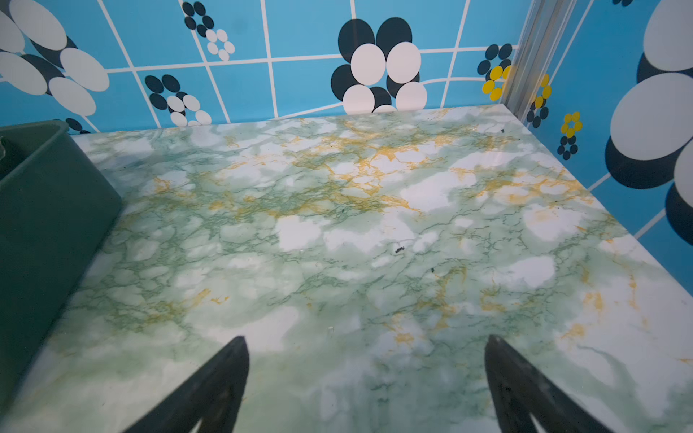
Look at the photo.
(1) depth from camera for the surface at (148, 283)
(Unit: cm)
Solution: 20.2
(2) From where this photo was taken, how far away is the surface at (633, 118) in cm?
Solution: 25.8
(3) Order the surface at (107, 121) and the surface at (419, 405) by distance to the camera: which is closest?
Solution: surface at (419, 405)
